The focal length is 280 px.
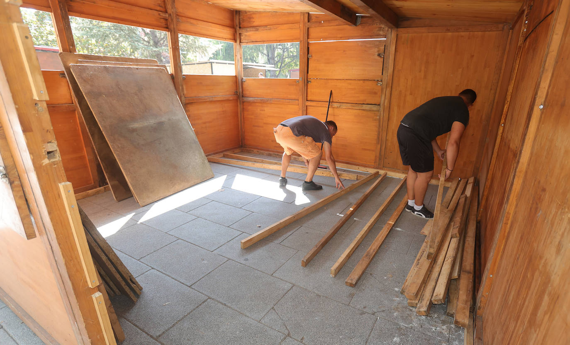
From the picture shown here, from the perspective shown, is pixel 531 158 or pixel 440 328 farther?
pixel 440 328

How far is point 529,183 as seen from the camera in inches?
53.5

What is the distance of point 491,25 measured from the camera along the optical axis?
3660mm

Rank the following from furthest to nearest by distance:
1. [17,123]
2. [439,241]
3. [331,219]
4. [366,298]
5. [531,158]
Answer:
[331,219] > [439,241] > [366,298] > [531,158] > [17,123]

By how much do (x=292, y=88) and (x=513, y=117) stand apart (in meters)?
3.79

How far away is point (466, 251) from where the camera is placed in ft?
7.75

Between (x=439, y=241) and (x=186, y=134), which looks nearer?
(x=439, y=241)

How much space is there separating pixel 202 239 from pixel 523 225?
2472 mm

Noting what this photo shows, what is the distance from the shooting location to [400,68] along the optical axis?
4.40 metres

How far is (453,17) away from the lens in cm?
370

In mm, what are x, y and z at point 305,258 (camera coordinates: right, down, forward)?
(172, 734, 2430)

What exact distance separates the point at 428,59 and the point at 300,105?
227 cm

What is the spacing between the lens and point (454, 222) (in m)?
2.84

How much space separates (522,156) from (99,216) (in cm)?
389

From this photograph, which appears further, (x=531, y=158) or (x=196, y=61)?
(x=196, y=61)

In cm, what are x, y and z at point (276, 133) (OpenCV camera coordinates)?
(-13, -55, 403)

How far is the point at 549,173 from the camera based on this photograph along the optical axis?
1.11 metres

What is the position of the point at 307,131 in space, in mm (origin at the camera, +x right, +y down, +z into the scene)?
(296, -550, 3793)

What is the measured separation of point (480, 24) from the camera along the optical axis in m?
3.71

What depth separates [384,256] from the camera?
2.57 m

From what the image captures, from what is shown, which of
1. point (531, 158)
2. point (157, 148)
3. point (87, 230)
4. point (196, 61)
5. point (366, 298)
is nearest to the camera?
point (531, 158)

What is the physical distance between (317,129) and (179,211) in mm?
2022

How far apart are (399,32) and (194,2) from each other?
3.46 m
